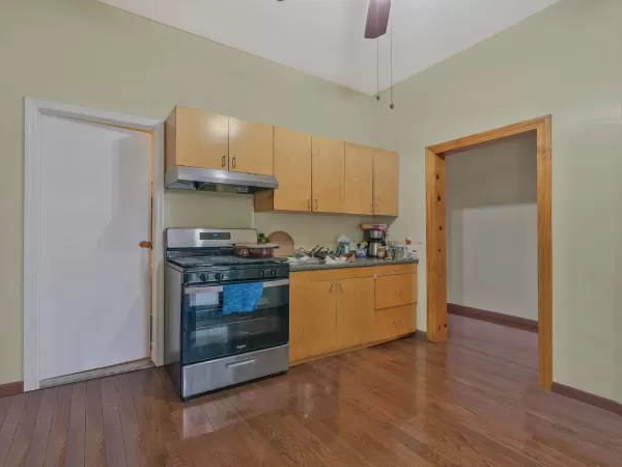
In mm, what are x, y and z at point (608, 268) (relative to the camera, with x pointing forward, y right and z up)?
(2150, 1995, -234)

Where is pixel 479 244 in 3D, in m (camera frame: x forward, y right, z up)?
(4.55, 2.42, -0.16)

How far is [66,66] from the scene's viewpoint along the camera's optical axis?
7.40 ft

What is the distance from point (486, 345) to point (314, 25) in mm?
3522

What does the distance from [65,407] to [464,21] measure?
163 inches

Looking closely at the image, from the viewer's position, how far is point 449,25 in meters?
2.68

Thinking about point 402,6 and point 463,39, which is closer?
point 402,6

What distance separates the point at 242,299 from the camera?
2289 millimetres

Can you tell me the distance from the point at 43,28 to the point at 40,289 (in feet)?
6.16

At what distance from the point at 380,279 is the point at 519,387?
1366 mm

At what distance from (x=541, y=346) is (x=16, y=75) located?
4.33 meters

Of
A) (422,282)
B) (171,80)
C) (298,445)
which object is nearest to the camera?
(298,445)

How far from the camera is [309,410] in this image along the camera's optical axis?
2.02m

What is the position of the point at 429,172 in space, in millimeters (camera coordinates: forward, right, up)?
(3369, 1266, 649)

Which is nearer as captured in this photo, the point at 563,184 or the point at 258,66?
the point at 563,184

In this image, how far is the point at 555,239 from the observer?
7.91 ft

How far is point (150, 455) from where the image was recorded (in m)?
1.58

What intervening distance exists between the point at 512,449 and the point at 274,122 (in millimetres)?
3131

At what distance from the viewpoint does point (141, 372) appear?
8.30 feet

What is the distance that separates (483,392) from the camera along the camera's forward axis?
2.29 m

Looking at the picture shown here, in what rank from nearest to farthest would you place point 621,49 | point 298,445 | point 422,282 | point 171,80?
point 298,445 < point 621,49 < point 171,80 < point 422,282

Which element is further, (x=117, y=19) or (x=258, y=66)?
(x=258, y=66)

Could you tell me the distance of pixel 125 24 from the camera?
247 cm
